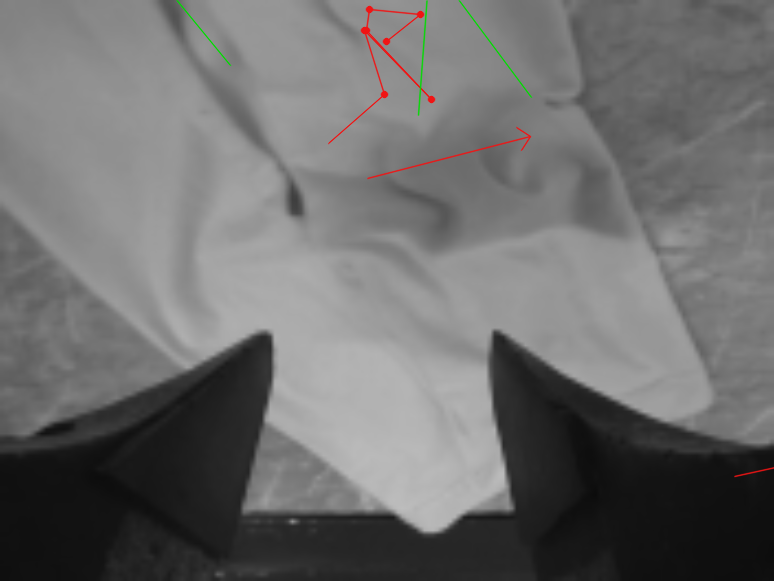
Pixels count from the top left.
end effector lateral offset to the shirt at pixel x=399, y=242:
right 0.006m
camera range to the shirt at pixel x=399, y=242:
0.207m
